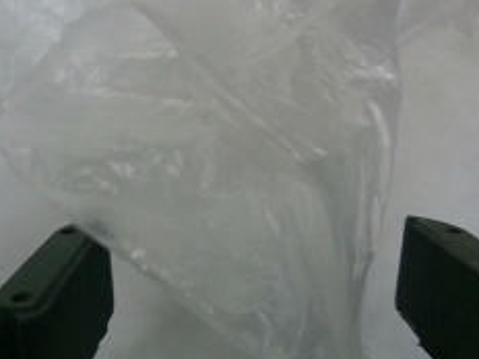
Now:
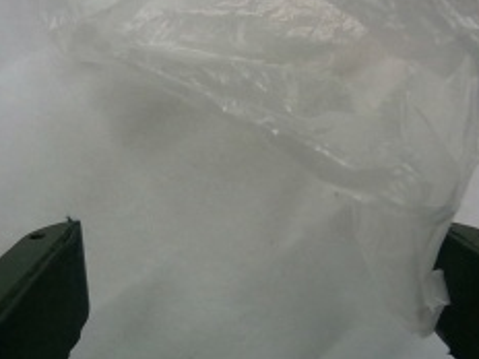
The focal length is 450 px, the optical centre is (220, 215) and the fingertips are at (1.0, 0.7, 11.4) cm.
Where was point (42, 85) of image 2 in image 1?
out of view
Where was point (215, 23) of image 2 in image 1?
[149, 66]
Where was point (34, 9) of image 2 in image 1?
out of view
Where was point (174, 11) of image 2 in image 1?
[106, 56]
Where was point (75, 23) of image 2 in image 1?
out of view
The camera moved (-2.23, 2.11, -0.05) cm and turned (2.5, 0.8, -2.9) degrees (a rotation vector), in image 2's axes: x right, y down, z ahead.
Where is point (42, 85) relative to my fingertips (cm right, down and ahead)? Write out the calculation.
Same point in image 1: out of view, so can't triangulate
Depth by eye ≈ 14.7 cm
Right of the camera = (x - centre x) * depth / focal length = (42 - 220) * 14.7 / 450 = -5.8 cm
Down from the camera = (y - centre y) * depth / focal length = (85 - 215) * 14.7 / 450 = -4.2 cm
Offset = (right, down, depth) - fingertips = (-5.8, -4.2, 14.7) - (1.0, 0.7, 11.4) = (-6.8, -4.9, 3.3) cm
Would the fingertips close on that exact spot? no
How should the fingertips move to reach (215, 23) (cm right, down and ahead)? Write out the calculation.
Same point in image 1: (149, 66)
Lens distortion: small
Without the rotation = (149, 66) rotated by (-2.5, -0.8, 2.9) degrees = (151, 84)
Parallax in x = 151 - 215 = -64 px
Pixels from centre = 151 - 220 = -69 px
Depth = (focal length * move right - pixels from centre * move ahead) / parallax = (450 * (-2.23) - (-69) * (-0.05)) / (-64) = (-1003.5 - 3.45) / (-64) = -1006.95 / (-64) = 15.7 cm
Right of the camera = (x - centre x) * depth / focal length = (215 - 220) * 15.7 / 450 = -0.2 cm
Down from the camera = (y - centre y) * depth / focal length = (23 - 215) * 15.7 / 450 = -6.7 cm
Offset = (right, down, depth) - fingertips = (-0.2, -6.7, 15.7) - (1.0, 0.7, 11.4) = (-1.2, -7.4, 4.3) cm
Would the fingertips close on that exact spot? no
